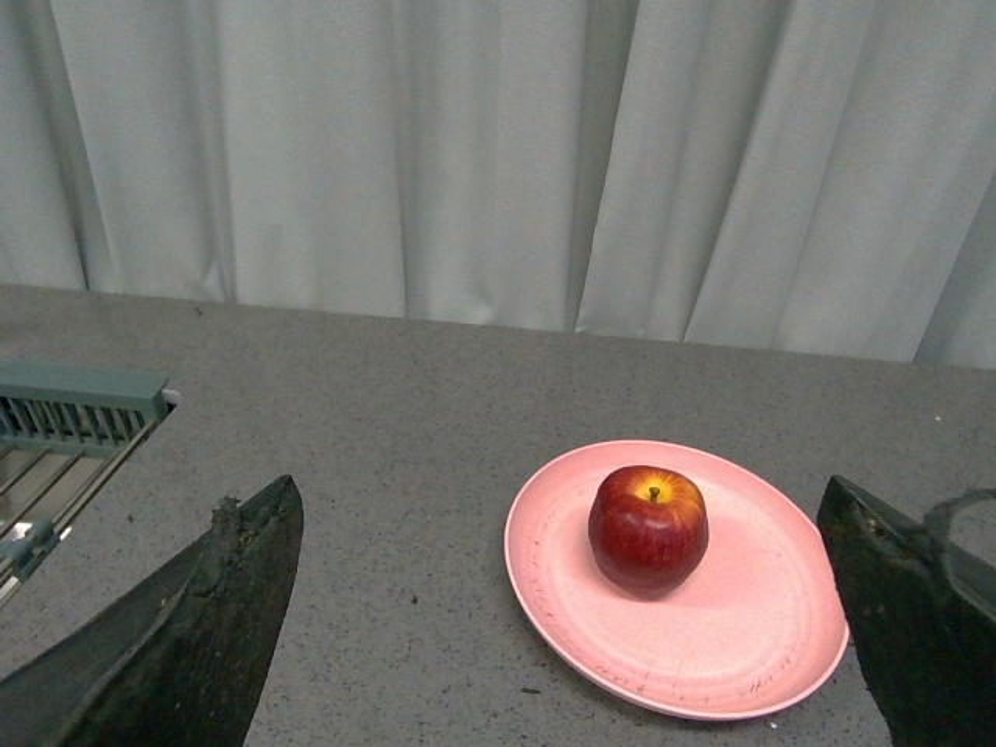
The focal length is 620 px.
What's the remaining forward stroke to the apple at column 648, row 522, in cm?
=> Around 20.5 cm.
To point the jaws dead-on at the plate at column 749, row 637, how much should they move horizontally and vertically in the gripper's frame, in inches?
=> Right by 5.9 in, down by 10.6 in.
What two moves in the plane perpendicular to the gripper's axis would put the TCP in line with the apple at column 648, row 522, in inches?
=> Right by 3.2 in, down by 7.7 in.
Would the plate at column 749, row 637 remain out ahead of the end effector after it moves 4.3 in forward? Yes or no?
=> Yes.
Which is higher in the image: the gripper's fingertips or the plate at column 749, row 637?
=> The gripper's fingertips.
